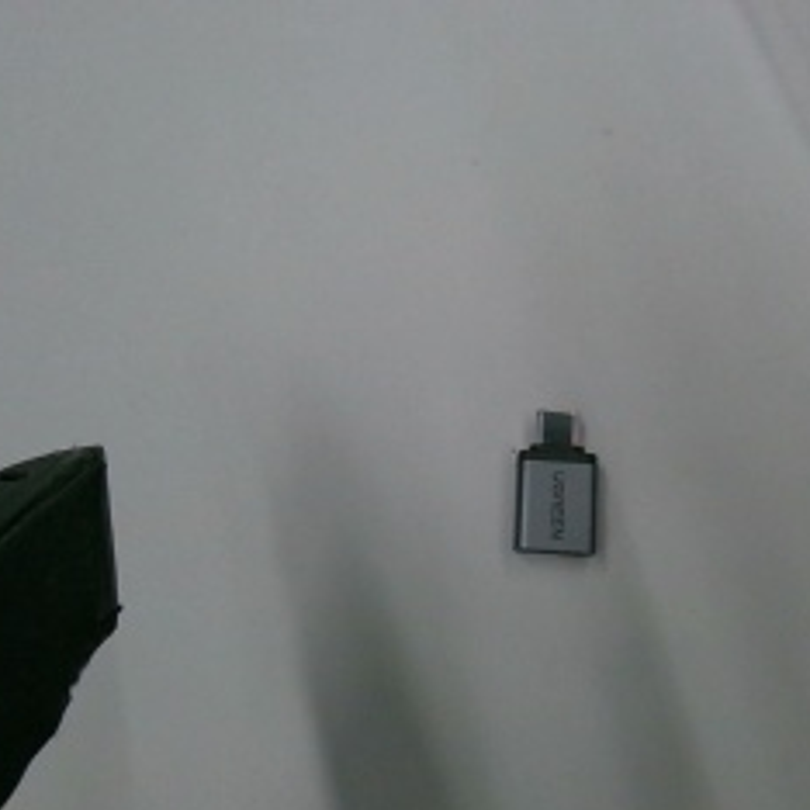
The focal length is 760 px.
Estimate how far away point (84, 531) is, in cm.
8.1
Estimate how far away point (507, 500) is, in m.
0.142
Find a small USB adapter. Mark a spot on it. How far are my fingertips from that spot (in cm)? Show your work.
Where the fingertips would meet: pixel (463, 459), depth: about 11.2 cm
Small USB adapter: pixel (555, 462), depth: about 13.8 cm
Ahead = object depth - fingertip depth = 13.8 - 11.2 = 2.6 cm
Right of the fingertips: about 1.9 cm
Down from the fingertips: about 0.2 cm
Total distance = sqrt(ahead^2 + right^2 + down^2) = sqrt(2.6^2 + 1.9^2 + 0.2^2) = 3.2 cm
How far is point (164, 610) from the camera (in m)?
0.140
